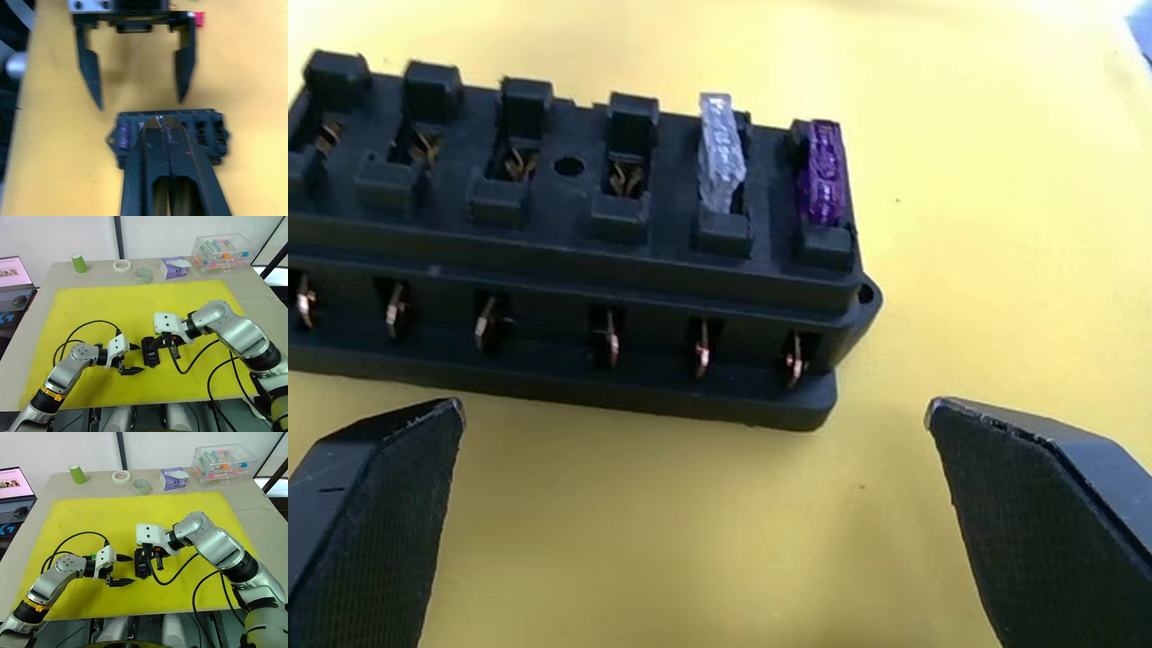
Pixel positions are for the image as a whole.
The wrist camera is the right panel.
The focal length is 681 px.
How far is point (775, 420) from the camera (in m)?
0.11
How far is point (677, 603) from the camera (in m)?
0.10
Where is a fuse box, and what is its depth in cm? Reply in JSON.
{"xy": [555, 248], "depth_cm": 9.4}
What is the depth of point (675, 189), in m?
0.10
